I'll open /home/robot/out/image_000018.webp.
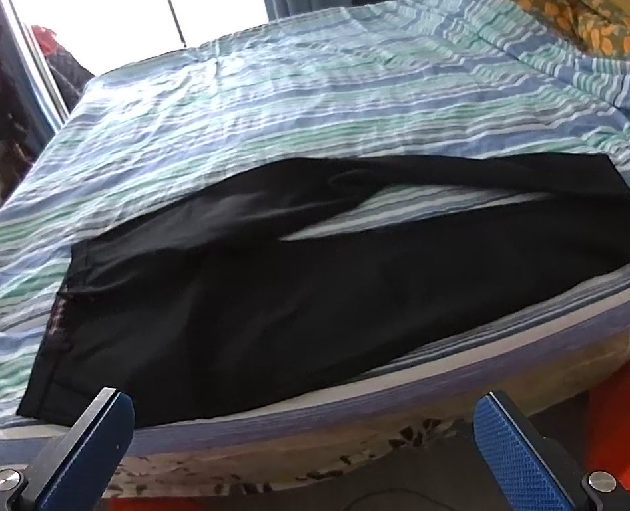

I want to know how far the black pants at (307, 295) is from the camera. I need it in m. 0.457
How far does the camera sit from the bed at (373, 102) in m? 0.867
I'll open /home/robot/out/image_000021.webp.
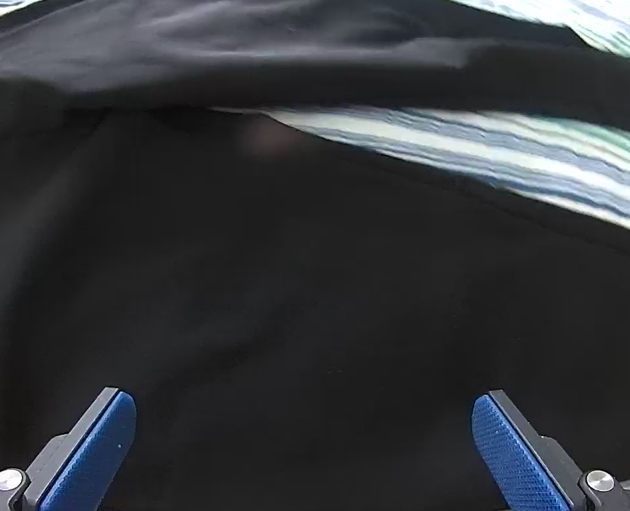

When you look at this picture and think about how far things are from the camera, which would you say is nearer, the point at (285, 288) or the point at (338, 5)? point at (285, 288)
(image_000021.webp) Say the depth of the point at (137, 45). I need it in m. 0.228
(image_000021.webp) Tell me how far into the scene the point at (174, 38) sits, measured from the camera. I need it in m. 0.232
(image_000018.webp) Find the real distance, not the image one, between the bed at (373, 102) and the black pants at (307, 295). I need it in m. 0.578
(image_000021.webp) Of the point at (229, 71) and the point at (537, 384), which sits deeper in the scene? point at (229, 71)
